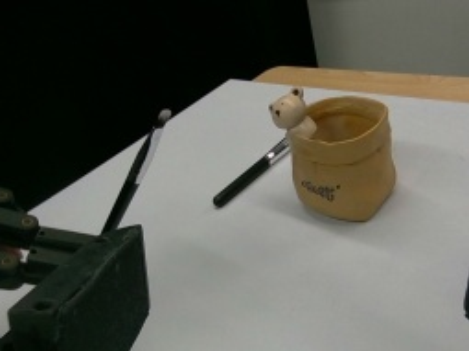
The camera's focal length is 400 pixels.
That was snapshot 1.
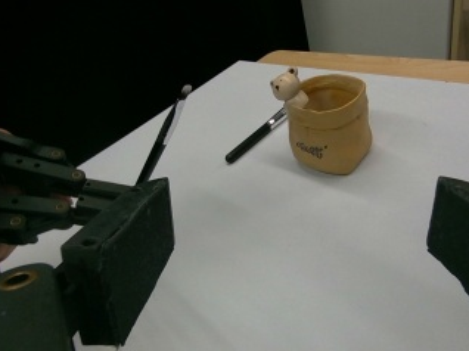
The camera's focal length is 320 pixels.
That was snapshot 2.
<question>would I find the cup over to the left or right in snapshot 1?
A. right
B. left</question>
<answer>A</answer>
